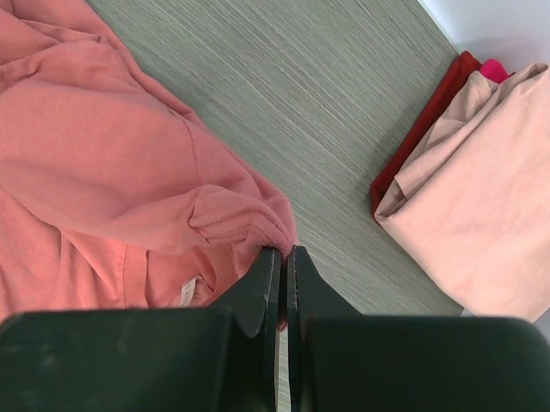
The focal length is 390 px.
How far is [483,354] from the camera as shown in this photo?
32 mm

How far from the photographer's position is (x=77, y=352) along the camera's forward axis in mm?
33

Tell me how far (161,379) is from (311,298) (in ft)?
0.201

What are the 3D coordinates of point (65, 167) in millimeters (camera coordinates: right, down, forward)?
(-130, -24, 246)

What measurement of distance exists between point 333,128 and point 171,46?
0.551 feet

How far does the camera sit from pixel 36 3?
272mm

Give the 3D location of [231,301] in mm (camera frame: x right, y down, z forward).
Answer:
(-10, 22, 89)

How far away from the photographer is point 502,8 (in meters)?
0.388

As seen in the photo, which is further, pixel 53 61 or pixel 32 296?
pixel 32 296

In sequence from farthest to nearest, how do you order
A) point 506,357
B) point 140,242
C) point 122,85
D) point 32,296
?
point 32,296 → point 122,85 → point 140,242 → point 506,357

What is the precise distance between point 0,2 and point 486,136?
40.4 cm

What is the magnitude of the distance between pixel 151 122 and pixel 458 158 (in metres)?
0.275

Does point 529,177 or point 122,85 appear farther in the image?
point 529,177

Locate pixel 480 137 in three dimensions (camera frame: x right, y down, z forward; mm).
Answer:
(198, -66, 365)

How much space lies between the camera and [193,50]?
0.331 m

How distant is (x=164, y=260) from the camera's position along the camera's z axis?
31.4cm

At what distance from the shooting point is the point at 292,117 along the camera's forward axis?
14.68 inches

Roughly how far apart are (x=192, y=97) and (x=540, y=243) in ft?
1.280

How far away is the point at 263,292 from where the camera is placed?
0.310ft

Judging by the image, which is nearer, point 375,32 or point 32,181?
point 32,181

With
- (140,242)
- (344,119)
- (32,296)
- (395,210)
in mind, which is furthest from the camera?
(344,119)

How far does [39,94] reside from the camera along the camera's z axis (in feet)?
0.791

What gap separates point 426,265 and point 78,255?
0.313m
